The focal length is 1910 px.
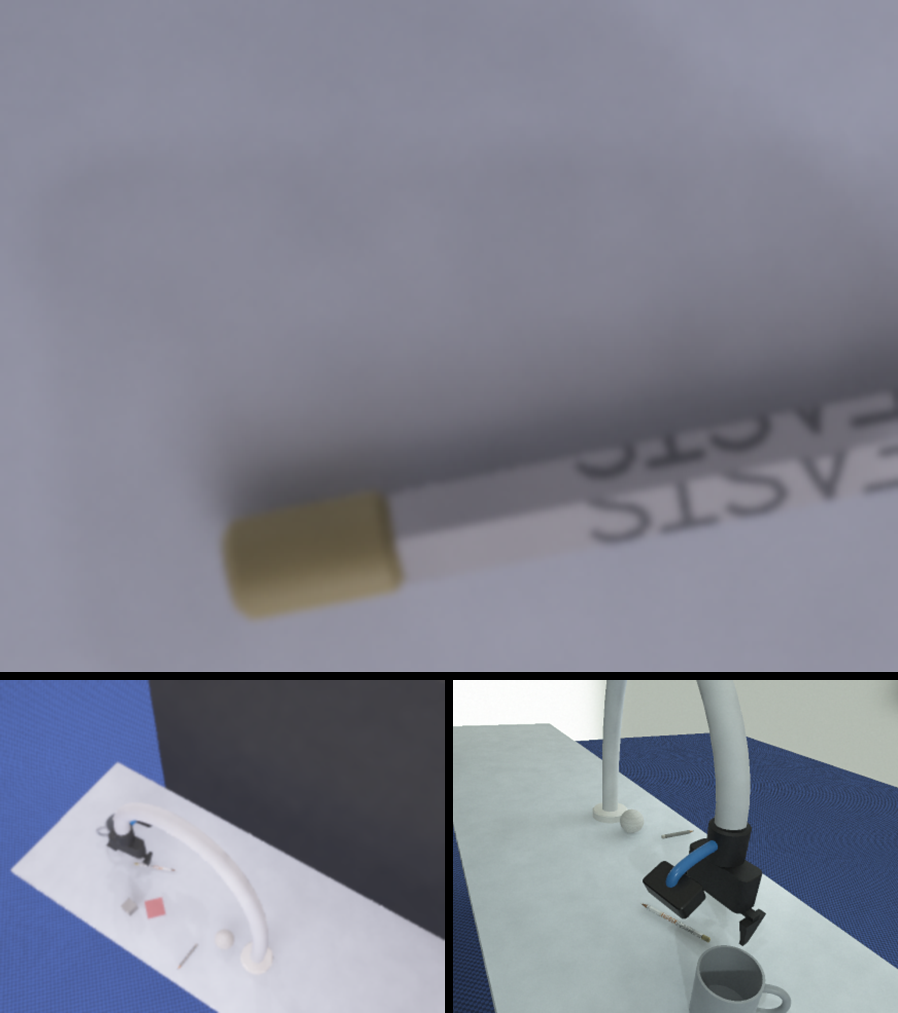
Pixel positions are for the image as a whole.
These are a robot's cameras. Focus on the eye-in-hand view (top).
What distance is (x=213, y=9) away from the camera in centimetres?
13.6

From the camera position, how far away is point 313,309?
0.15 meters

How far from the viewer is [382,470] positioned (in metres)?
0.15

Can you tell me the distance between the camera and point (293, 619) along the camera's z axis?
0.16 m

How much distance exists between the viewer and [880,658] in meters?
0.16
